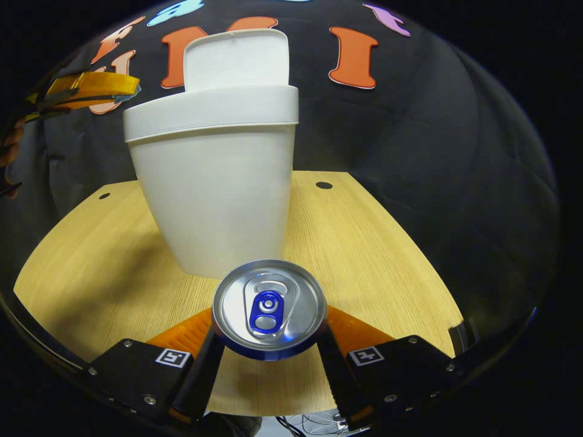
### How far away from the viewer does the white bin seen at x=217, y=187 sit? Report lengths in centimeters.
roughly 17.3 cm

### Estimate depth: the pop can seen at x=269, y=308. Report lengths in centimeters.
roughly 9.8 cm

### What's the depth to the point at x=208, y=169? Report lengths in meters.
roughly 0.161 m

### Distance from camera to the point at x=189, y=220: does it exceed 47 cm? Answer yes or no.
no

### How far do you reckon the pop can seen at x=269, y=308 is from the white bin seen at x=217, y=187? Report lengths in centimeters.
roughly 12.9 cm

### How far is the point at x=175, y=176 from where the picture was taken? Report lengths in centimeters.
roughly 15.9 cm

